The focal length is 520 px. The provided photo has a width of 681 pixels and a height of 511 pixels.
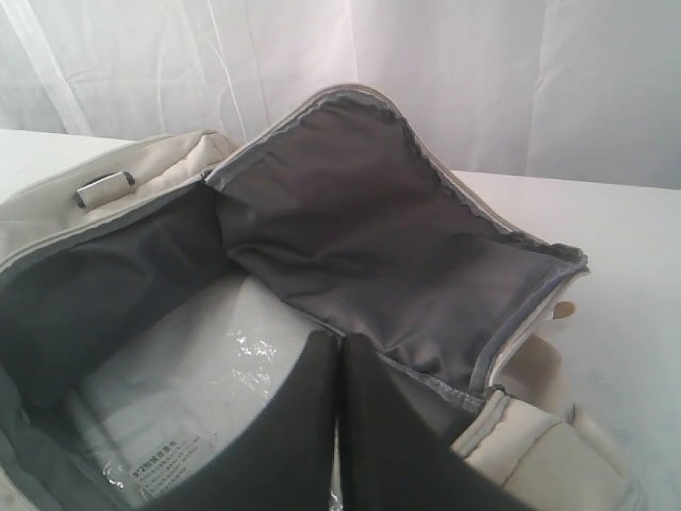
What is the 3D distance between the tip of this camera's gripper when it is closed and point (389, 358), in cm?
24.7

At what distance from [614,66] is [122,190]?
575mm

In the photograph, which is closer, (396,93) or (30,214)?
(30,214)

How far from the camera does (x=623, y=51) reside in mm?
626

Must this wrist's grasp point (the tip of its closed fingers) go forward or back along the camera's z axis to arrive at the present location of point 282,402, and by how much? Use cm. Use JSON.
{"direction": "back", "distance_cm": 3.5}

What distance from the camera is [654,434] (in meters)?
0.418

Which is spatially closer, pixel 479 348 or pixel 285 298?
pixel 479 348

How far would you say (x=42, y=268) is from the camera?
1.240 feet

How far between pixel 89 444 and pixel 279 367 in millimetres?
137

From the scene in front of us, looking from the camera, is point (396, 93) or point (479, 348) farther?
point (396, 93)

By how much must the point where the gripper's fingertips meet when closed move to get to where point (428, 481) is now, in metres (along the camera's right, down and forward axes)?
(0.011, -0.001, -0.055)

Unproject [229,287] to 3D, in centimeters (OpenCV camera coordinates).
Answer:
(-9.9, 5.0, 47.2)

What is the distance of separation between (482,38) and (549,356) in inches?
17.21

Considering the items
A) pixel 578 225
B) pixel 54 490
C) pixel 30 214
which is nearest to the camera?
pixel 54 490

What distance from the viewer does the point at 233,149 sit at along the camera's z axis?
0.473m

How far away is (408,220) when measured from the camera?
49.8 centimetres

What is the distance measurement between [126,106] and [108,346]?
0.642 meters

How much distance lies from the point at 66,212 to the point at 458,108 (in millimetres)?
520

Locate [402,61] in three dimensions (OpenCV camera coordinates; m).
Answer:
(0.087, -0.234, 0.717)

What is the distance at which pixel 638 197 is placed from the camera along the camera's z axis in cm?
63.2

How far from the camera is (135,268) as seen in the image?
0.402 metres

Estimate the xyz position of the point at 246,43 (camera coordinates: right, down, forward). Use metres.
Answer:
(-0.135, -0.277, 0.771)

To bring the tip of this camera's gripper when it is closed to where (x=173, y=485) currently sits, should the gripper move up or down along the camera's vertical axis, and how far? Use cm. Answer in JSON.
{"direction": "down", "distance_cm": 13.0}

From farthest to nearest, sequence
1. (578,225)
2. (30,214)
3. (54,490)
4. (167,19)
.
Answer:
(167,19) > (578,225) > (30,214) > (54,490)

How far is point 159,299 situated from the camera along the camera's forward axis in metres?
0.412

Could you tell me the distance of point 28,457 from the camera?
0.288m

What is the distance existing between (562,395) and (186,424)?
0.850 feet
